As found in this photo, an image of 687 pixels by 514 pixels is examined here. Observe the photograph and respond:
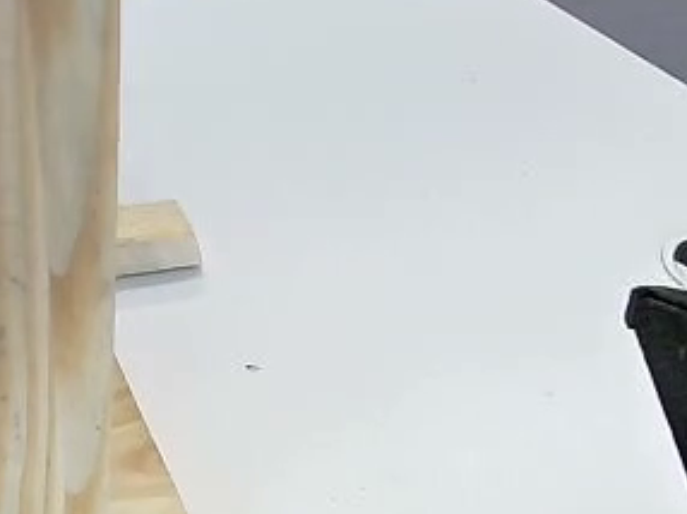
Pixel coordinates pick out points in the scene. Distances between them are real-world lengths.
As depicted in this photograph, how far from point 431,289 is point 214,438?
0.429ft

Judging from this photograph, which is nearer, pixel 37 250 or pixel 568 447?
pixel 37 250

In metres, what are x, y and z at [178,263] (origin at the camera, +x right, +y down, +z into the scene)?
(-0.077, 0.003, 0.336)

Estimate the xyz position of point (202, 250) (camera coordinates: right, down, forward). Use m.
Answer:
(-0.071, -0.003, 0.361)

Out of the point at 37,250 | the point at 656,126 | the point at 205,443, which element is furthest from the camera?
the point at 656,126

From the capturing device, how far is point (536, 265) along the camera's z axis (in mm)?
370

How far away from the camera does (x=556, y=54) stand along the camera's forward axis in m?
0.56

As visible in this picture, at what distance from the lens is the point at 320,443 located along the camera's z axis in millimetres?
277

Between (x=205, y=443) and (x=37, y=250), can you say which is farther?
(x=205, y=443)

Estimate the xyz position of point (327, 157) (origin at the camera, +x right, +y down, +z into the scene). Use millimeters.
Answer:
(-10, -59, 436)

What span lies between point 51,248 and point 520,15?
0.57 meters

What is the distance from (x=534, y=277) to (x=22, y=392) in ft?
0.93

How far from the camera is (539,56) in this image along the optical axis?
55.3 centimetres

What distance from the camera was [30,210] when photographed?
101 millimetres

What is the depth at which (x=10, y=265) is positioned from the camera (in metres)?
0.10

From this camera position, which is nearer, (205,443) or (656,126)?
(205,443)

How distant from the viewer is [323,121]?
46.9cm

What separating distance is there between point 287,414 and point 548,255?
16.6cm

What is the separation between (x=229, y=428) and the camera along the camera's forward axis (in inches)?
10.94

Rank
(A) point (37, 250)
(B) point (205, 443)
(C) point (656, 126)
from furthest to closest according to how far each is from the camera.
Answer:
1. (C) point (656, 126)
2. (B) point (205, 443)
3. (A) point (37, 250)

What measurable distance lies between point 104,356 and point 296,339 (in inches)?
7.31

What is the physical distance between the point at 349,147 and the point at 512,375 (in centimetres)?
18.9

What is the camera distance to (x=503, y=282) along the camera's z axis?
359 mm
